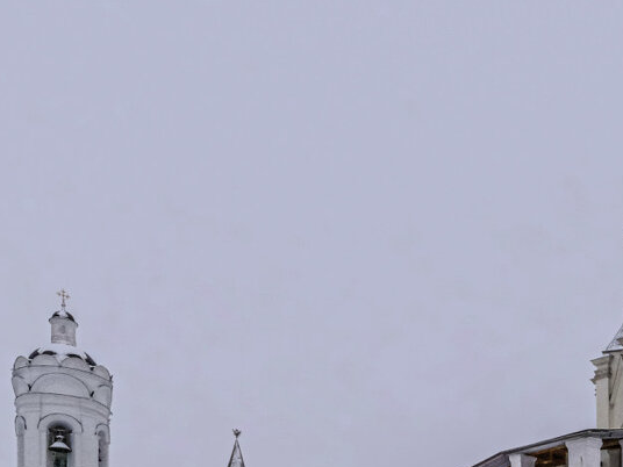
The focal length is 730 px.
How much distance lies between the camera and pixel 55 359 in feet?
132

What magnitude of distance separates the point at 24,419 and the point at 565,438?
95.3 feet

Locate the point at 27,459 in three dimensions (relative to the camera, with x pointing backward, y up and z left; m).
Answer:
(-38.83, -11.42, 13.98)

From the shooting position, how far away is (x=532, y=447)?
70.0 ft

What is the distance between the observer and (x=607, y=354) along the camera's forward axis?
31.6 metres

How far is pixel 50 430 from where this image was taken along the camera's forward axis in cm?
3956

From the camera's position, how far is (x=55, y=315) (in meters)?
43.7

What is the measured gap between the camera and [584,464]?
1973 cm

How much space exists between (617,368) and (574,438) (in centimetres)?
1283

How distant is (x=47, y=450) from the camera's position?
128 ft

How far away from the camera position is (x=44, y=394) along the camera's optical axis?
39536 millimetres

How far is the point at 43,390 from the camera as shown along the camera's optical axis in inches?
1558

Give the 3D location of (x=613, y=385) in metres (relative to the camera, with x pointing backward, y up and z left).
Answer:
(-31.17, -6.92, -13.72)

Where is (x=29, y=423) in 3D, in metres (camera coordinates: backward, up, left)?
(-39.14, -9.68, 13.95)
